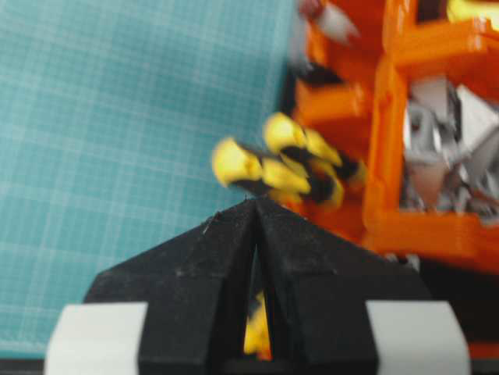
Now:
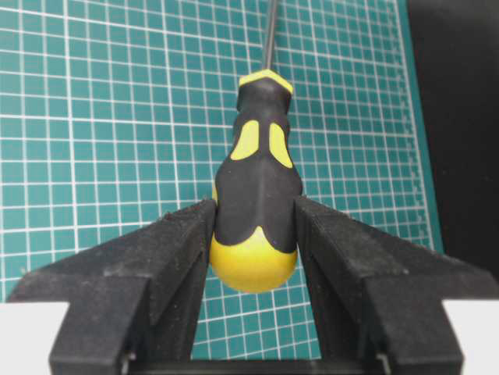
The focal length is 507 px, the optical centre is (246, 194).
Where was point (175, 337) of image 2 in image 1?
on the gripper
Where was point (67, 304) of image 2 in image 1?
on the gripper
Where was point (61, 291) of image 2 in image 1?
on the gripper
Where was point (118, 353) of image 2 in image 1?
on the gripper
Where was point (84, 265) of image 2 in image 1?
on the gripper
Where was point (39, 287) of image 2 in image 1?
on the gripper
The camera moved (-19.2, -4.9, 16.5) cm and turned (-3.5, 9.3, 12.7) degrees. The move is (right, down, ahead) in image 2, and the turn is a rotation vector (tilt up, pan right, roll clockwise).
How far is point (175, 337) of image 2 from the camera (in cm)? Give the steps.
Same point in image 1: it moves with the camera, so can't triangulate
Depth ≈ 11.2 cm
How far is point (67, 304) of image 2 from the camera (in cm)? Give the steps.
Same point in image 1: it moves with the camera, so can't triangulate
Depth ≈ 7.3 cm
